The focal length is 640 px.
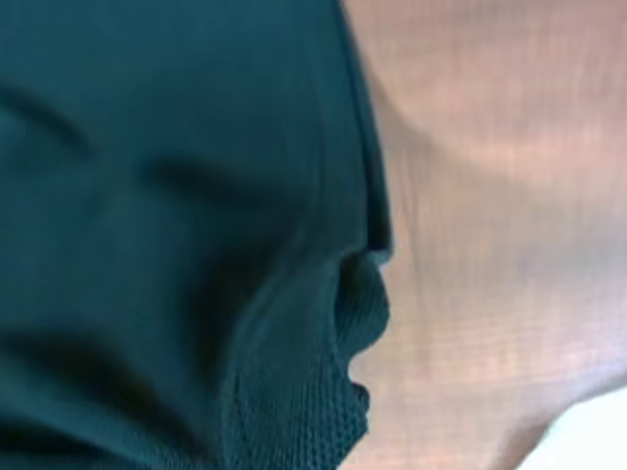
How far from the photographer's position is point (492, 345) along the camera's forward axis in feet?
0.943

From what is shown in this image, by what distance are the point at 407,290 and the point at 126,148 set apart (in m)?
0.144

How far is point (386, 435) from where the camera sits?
0.292m

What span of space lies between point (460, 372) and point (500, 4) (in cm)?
16.3

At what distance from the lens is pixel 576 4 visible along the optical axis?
28.3 centimetres

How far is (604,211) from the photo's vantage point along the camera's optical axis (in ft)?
0.926

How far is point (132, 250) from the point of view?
29.3 cm

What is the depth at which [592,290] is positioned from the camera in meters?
0.283

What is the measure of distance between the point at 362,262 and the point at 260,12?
0.403 feet

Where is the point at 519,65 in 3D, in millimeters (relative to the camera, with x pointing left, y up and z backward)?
(-89, 74, -285)

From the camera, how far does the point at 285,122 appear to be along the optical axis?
295 millimetres

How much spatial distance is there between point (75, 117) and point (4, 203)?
5.2 centimetres

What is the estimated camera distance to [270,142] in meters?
0.295

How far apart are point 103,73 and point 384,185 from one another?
0.137 m

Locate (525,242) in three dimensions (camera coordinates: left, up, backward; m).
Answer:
(-0.092, -0.004, -0.286)

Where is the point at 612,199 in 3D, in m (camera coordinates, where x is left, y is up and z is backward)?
(-0.128, 0.015, -0.282)

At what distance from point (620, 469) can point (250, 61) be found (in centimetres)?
24.3

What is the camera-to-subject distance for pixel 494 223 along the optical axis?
11.30 inches
